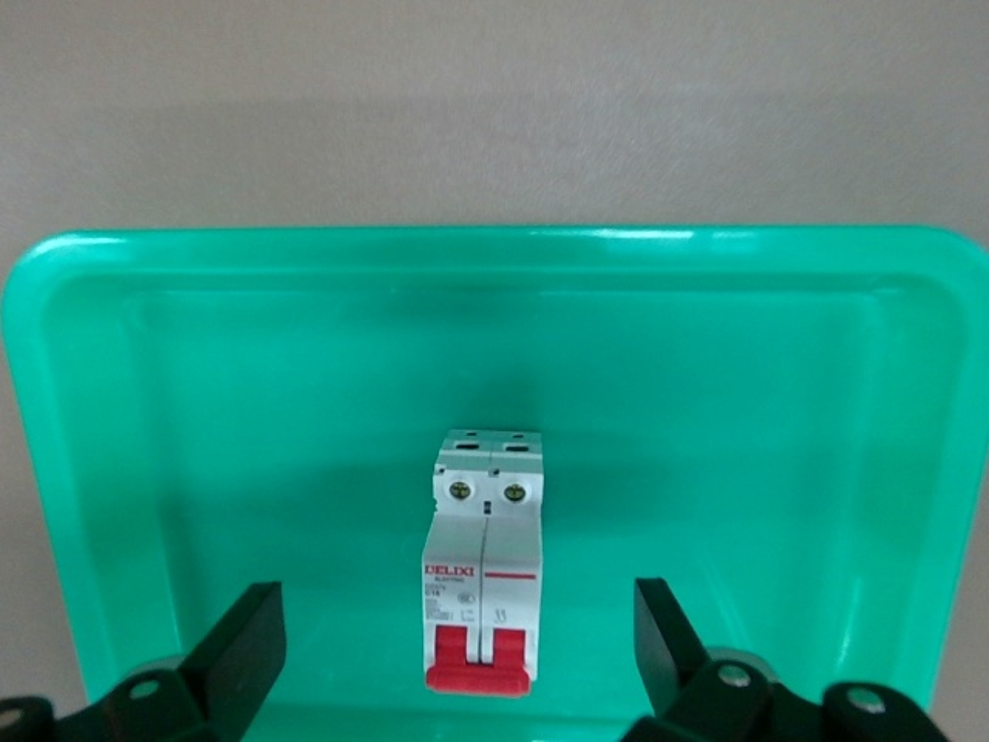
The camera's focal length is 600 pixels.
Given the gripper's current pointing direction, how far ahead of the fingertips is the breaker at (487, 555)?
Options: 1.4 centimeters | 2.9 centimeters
1.4 centimeters
